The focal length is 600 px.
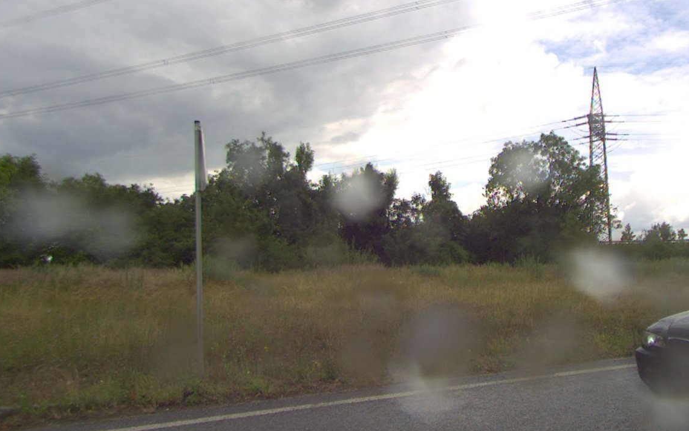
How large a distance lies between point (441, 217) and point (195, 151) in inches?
1814

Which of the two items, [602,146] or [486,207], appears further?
[602,146]

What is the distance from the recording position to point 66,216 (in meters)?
30.1

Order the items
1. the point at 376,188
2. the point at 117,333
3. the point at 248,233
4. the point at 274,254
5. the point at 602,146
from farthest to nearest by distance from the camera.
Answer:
the point at 602,146 > the point at 376,188 > the point at 274,254 > the point at 248,233 > the point at 117,333

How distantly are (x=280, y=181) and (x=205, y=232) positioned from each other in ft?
32.4

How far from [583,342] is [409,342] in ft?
8.94

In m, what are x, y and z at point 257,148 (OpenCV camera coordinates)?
(-6.25, -4.72, 44.38)

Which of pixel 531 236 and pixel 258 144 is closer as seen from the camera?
pixel 258 144

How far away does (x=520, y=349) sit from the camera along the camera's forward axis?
8.69 m

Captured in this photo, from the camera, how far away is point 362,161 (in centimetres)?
5071

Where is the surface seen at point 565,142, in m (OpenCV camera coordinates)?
(21.71, -6.88, 57.39)

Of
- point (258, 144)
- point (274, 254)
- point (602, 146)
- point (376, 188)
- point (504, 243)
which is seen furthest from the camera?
point (602, 146)

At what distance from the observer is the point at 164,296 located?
1891 centimetres

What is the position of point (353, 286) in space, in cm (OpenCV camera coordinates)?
(36, 254, 2209)

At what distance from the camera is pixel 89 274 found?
20.2 meters

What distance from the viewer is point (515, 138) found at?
57424 mm

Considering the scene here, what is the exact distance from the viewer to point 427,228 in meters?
43.2

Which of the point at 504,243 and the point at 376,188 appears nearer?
the point at 376,188

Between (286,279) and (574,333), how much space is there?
1589cm

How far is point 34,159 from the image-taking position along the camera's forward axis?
42391 millimetres

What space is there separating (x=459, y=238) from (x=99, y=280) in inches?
1804

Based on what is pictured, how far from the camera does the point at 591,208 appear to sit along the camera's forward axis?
2503 inches

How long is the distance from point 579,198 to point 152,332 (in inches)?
2008
